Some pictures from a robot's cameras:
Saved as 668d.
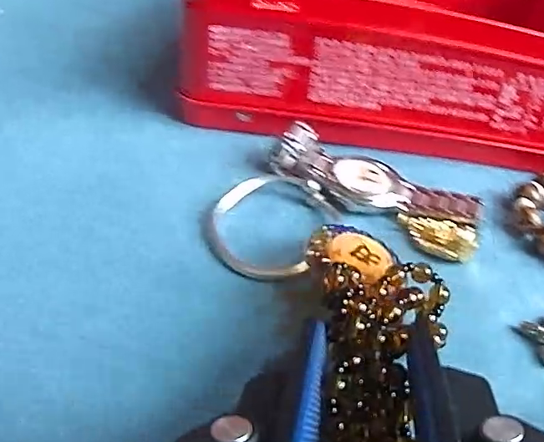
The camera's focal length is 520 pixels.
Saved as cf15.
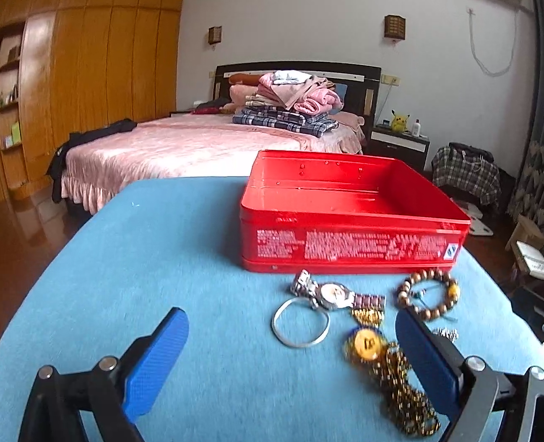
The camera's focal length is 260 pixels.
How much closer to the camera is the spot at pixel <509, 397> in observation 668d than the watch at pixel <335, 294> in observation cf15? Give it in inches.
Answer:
3.3 in.
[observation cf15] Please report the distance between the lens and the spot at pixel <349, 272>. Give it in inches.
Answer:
~9.5 in.
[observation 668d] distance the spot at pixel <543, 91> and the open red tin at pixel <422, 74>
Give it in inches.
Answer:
~2.2 in.
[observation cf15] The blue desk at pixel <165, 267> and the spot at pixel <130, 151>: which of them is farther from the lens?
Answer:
The spot at pixel <130, 151>.
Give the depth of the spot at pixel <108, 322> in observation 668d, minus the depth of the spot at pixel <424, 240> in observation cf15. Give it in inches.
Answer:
-3.2 in.
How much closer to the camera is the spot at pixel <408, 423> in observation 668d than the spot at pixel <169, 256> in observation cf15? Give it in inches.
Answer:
6.3 in.
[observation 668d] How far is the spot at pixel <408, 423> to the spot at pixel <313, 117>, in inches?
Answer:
~5.6 in.
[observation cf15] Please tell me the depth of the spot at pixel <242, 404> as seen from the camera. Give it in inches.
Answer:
~5.1 in.
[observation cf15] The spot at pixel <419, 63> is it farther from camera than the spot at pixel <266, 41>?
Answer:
No.
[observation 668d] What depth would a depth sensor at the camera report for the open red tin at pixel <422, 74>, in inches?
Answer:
~7.7 in.
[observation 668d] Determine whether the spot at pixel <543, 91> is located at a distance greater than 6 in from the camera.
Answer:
Yes.
